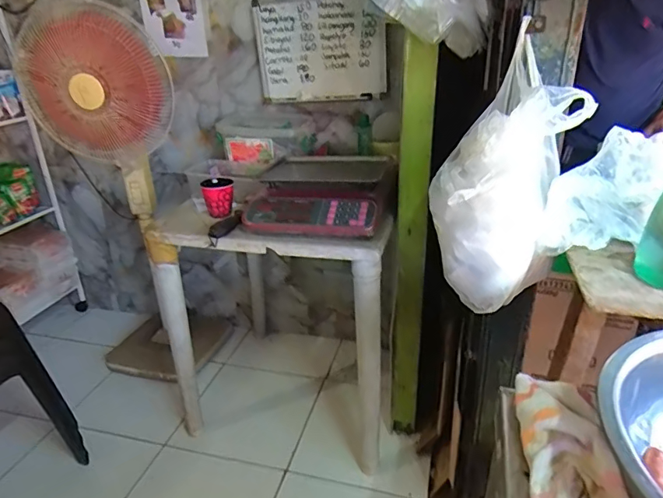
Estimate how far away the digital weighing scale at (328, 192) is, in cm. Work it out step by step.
Edge pixels: (247, 202), (390, 209)
Real span ~ 37.1 cm
Span in pixels = sqrt((390 - 247)**2 + (209 - 202)**2) = 143 px
Focal length ~ 470 px
Distance = focal length * real span / span in pixels = 470 * 37.1 / 143 = 121.9 cm
